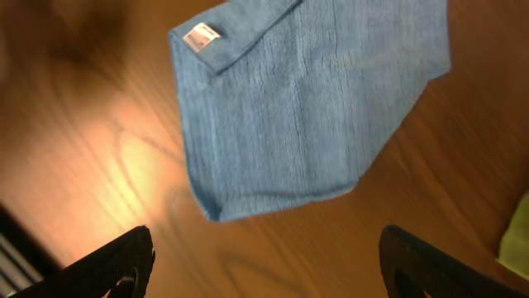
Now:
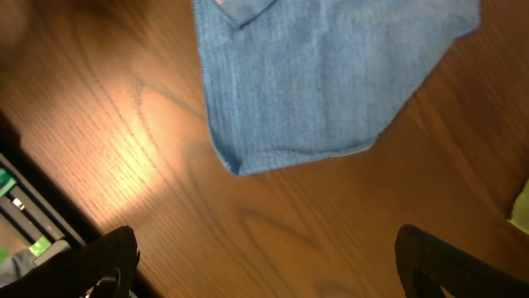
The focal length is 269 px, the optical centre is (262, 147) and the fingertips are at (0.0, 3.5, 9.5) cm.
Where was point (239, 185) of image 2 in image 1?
[221, 231]
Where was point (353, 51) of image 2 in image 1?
[331, 95]
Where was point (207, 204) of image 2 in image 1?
[189, 251]
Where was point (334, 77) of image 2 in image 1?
[313, 120]
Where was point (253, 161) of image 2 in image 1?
[233, 206]
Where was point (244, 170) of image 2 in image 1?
[224, 216]
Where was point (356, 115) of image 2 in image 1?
[337, 157]
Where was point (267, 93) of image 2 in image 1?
[247, 137]
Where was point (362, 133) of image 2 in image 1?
[343, 176]
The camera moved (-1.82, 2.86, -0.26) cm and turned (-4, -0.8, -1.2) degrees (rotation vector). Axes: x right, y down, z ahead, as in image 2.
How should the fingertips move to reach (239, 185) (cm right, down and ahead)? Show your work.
In image 1: (221, 231)
Lens distortion: small
Corrected for the turn = (221, 231) rotated by (4, 0.8, 1.2) degrees = (224, 210)
Disparity in y = 210 - 185 = 25 px
Pixels from centre = 210 - 147 = 63 px
Depth = (focal length · move down - pixels from centre · move ahead) / disparity = (269 · 2.86 - 63 · (-0.26)) / 25 = (769.34 - (-16.38)) / 25 = 785.72 / 25 = 31.4 cm
Right of the camera = (x - centre x) · depth / focal length = (239 - 262) · 31.4 / 269 = -2.7 cm
Down from the camera = (y - centre y) · depth / focal length = (185 - 147) · 31.4 / 269 = 4.4 cm
From the fingertips = (right, down, depth) - fingertips = (-2.7, 4.4, 31.4) - (0.0, 3.5, 9.5) = (-2.7, 0.9, 21.9) cm
Between the fingers? no
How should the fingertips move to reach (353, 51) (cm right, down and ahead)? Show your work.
In image 1: (331, 95)
Lens distortion: small
Corrected for the turn = (331, 95) rotated by (4, 0.8, 1.2) degrees = (337, 77)
Disparity in y = 77 - 51 = 26 px
Pixels from centre = 77 - 147 = -70 px
Depth = (focal length · move down - pixels from centre · move ahead) / disparity = (269 · 2.86 - (-70) · (-0.26)) / 26 = (769.34 - 18.2) / 26 = 751.14 / 26 = 28.9 cm
Right of the camera ≈ 9.9 cm
Down from the camera ≈ -10.4 cm
From the fingertips = (right, down, depth) - fingertips = (9.9, -10.4, 28.9) - (0.0, 3.5, 9.5) = (9.9, -13.9, 19.4) cm
Between the fingers? no
